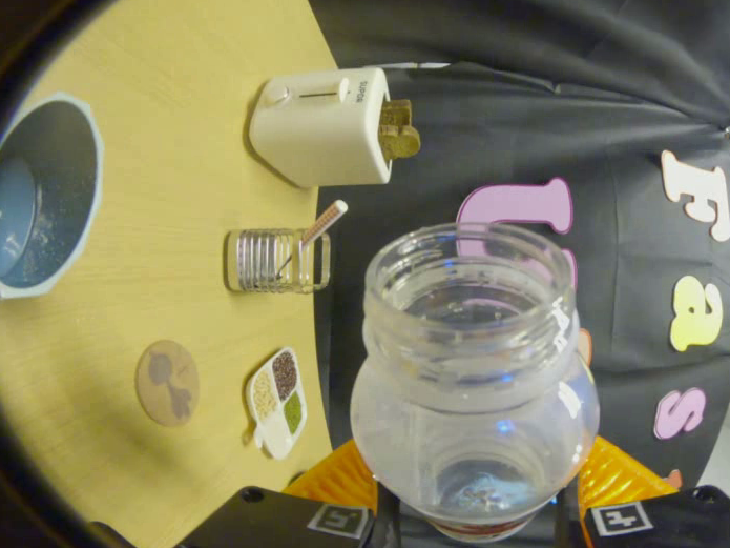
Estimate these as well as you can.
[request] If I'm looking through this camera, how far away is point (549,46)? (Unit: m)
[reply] 0.631
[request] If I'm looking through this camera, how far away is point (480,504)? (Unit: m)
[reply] 0.071
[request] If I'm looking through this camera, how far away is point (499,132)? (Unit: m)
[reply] 0.825
